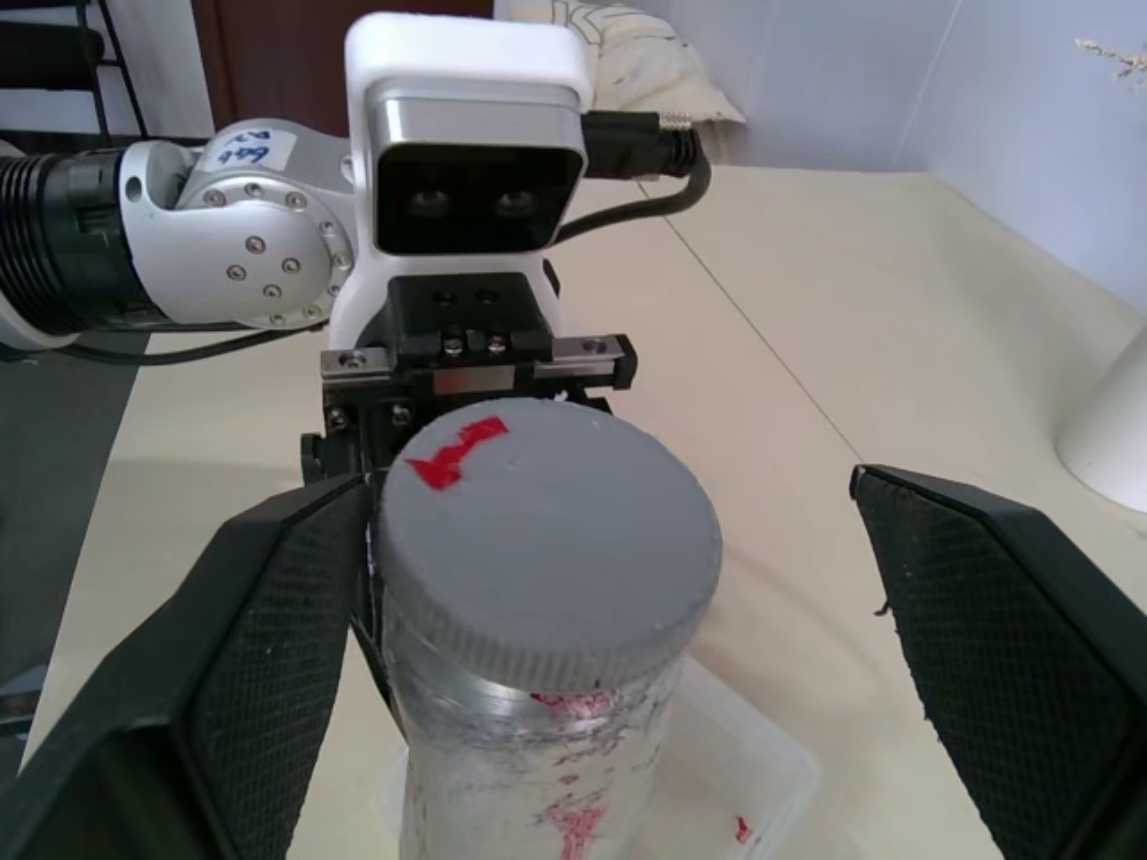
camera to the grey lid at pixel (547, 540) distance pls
approx. 9 cm
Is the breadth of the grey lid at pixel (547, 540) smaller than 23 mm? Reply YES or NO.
NO
